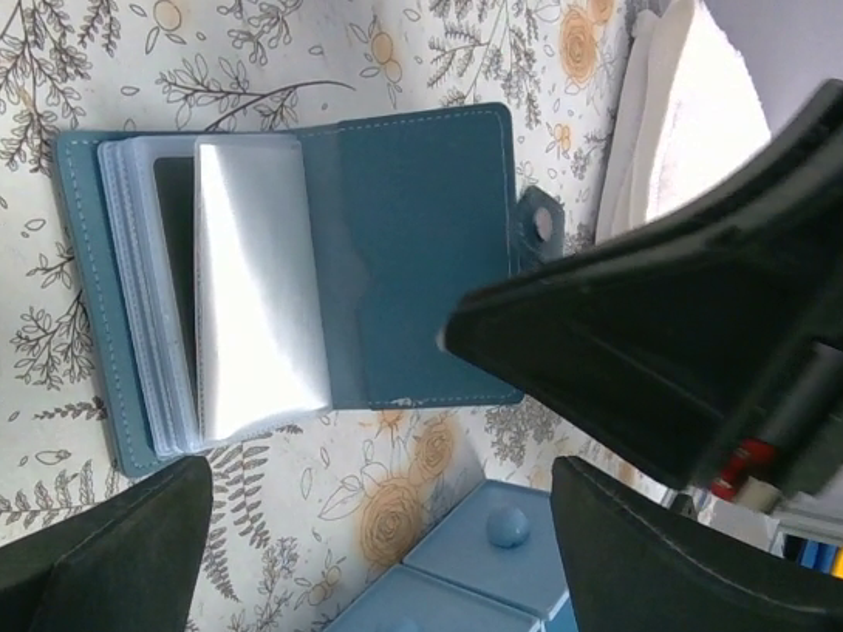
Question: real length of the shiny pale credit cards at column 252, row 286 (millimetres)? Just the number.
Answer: 93

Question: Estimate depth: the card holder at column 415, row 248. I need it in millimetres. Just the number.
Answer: 215

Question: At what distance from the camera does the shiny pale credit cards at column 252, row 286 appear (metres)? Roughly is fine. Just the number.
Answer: 0.21

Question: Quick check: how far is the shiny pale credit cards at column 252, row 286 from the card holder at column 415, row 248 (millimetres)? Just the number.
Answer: 54

